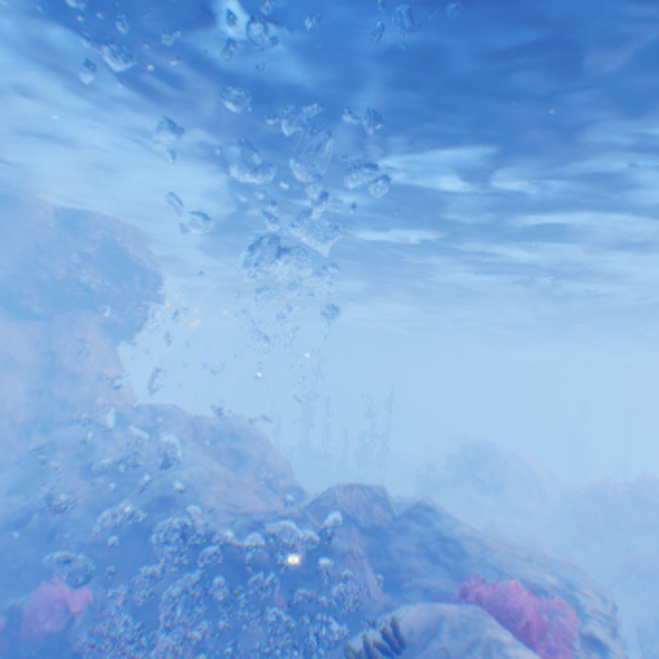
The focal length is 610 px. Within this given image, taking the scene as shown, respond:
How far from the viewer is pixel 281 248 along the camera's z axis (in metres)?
28.4

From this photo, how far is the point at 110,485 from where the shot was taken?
1763cm

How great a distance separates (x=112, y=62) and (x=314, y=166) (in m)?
6.41

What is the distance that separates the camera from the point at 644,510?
1102 inches

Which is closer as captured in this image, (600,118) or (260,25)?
(260,25)

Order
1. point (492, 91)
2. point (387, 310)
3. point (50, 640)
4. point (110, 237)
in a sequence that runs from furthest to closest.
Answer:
point (387, 310)
point (110, 237)
point (50, 640)
point (492, 91)

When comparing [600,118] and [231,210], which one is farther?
[231,210]

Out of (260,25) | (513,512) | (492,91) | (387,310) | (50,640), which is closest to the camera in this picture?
(260,25)

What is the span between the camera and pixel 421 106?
13053 millimetres

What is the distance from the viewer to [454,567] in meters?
14.1

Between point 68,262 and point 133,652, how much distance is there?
15.5 metres

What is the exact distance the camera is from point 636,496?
28617mm

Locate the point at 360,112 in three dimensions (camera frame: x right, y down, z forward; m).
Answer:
(0.74, -5.07, 13.65)

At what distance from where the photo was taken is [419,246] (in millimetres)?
25451

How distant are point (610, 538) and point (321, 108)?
23467mm

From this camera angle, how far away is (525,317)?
138 ft

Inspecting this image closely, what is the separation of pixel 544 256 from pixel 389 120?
13.6m

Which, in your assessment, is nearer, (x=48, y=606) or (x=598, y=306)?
(x=48, y=606)

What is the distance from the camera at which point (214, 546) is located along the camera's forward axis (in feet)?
45.6

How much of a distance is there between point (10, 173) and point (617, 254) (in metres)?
22.6

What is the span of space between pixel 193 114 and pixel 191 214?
946 centimetres

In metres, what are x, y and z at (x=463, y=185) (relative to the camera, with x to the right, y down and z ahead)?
(4.03, -4.36, 17.67)

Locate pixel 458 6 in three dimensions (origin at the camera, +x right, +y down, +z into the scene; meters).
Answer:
(2.13, -5.35, 9.45)
